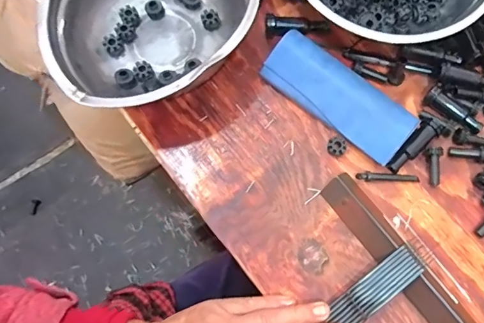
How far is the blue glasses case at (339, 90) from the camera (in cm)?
44.8
